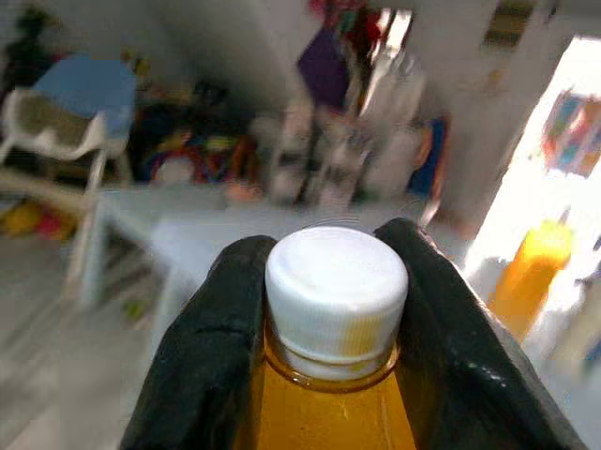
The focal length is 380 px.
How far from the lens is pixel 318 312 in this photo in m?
0.064

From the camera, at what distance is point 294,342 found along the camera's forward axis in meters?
0.068

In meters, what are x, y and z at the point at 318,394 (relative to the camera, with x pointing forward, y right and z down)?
(0.072, 0.003, 0.033)

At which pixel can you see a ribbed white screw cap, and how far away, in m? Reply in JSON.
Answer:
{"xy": [337, 292], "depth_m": 0.065}

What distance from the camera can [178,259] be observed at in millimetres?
975

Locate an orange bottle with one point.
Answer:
[329, 412]

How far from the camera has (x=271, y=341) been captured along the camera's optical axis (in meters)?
0.071

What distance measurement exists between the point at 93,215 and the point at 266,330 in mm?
1269

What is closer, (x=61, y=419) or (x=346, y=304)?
(x=346, y=304)

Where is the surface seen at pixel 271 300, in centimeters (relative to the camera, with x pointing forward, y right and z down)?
(6.8, -0.5, 1.4)

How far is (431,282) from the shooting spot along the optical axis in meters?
0.070

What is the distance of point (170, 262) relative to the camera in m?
0.974

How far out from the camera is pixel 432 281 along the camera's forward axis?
0.231 ft

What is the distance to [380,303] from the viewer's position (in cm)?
6.5

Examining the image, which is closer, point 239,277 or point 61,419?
point 239,277

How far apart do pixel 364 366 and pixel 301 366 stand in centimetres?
1.2
